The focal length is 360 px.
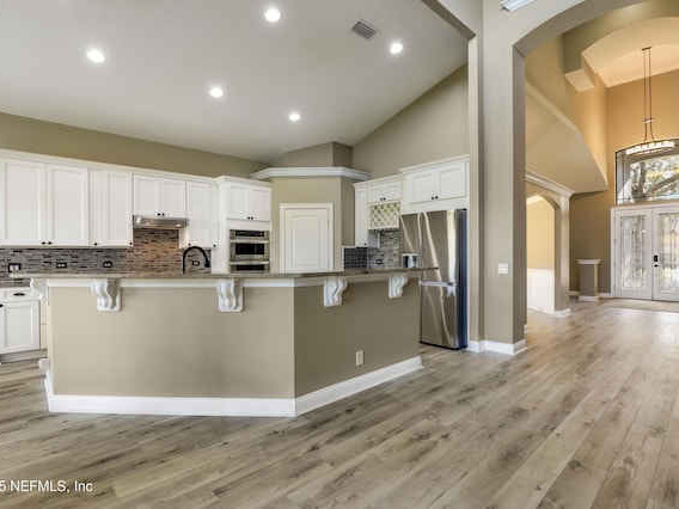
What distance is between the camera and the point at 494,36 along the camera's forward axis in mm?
4463

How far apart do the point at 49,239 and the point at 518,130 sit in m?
5.94

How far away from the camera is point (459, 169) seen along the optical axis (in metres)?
4.60

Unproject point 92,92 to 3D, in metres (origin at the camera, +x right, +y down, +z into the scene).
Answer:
(-2.94, -1.93, 4.33)

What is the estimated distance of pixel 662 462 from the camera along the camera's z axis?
6.64 feet

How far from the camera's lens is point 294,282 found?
2657 mm

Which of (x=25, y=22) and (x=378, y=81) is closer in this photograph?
(x=25, y=22)

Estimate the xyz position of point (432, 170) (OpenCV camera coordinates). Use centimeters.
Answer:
(128, -116, 493)

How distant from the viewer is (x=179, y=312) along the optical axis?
2723mm

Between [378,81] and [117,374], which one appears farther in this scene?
[378,81]

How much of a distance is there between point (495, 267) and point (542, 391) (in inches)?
65.2

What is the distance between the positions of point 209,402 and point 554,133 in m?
7.45

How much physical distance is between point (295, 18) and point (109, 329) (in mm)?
3533

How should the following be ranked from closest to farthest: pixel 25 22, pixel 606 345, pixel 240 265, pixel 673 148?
pixel 25 22 → pixel 606 345 → pixel 240 265 → pixel 673 148

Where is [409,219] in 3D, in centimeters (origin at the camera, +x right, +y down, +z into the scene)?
(100, -50, 510)

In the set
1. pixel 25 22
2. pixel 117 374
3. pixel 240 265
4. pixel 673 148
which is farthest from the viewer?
pixel 673 148

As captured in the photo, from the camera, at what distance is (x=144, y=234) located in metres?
5.48

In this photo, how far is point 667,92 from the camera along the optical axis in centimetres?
834

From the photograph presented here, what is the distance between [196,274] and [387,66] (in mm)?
3902

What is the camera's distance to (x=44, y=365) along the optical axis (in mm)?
3232

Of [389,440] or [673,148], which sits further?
[673,148]

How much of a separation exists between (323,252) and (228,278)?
11.9 ft

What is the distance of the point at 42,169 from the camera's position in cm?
445
